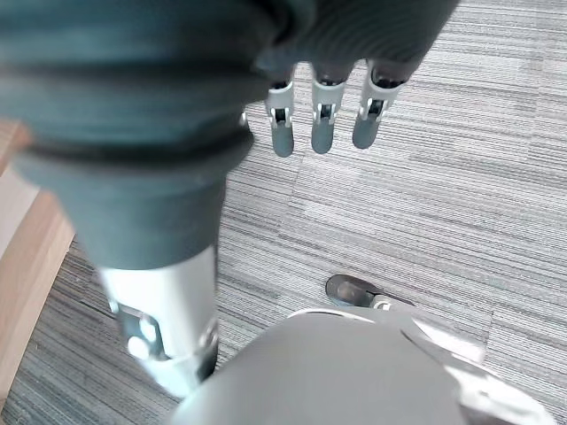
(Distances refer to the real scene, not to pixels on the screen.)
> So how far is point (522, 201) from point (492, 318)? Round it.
Approximately 23 centimetres
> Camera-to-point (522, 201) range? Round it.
Approximately 53 centimetres
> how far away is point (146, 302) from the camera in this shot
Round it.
Approximately 7 centimetres
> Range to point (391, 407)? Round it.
Approximately 8 centimetres
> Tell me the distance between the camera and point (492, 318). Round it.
Approximately 49 centimetres
